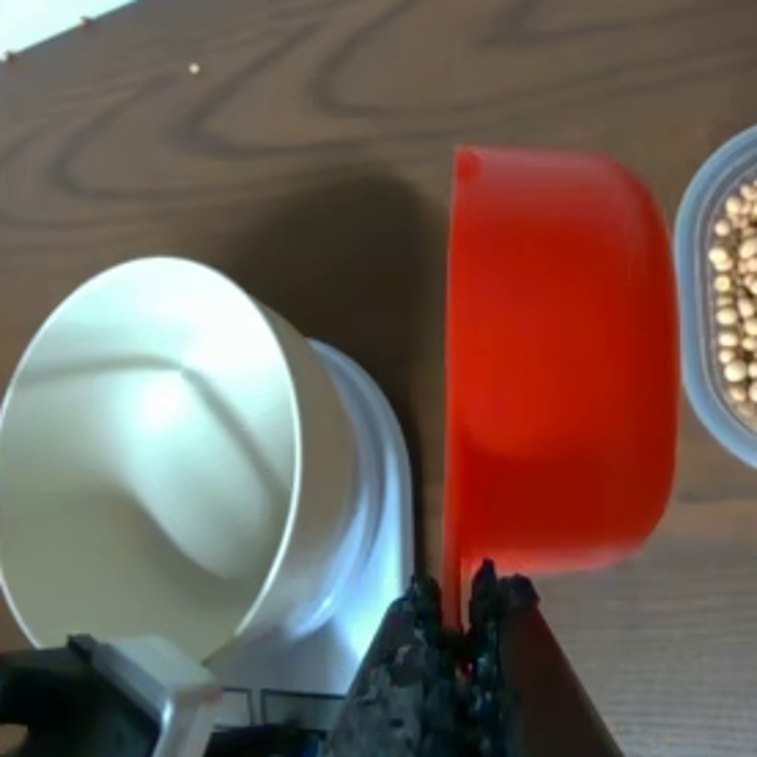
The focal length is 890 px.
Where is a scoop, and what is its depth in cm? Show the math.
Position in the image: (563, 281)
Edge pixels: (449, 379), (677, 384)
Apparent size = sqrt((677 - 449)^2 + (384 - 379)^2) = 228 px
Real size ≈ 2.6 cm
Distance from the camera = focal length * real size / apparent size = 890 * 2.6 / 228 = 10.1 cm
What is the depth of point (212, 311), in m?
0.375
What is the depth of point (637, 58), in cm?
38.7
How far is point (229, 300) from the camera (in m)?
0.349
